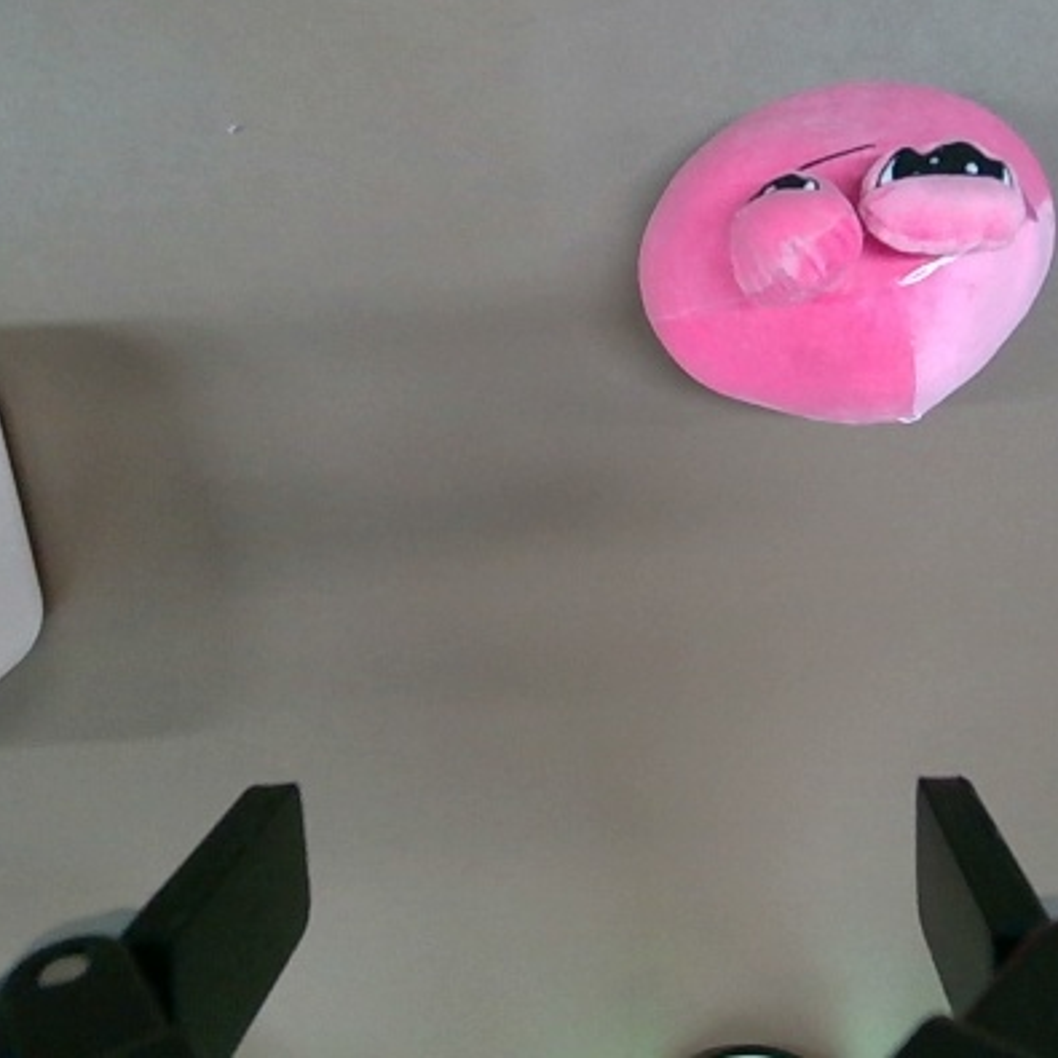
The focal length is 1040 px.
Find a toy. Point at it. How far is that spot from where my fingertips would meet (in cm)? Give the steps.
Where the fingertips would meet: at (613, 796), depth ≈ 16.4 cm
Toy: at (850, 247), depth ≈ 36.0 cm
Forward = object depth - fingertip depth = 36.0 - 16.4 = 19.6 cm
Right of the fingertips ≈ 6.9 cm
Down from the fingertips ≈ -11.9 cm
Straight-line distance = √(forward² + right² + down²) = √(19.6² + 6.9² + (-11.9)²) = 23.9 cm
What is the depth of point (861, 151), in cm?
41.1
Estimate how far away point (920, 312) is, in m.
0.403
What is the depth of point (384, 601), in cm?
59.6
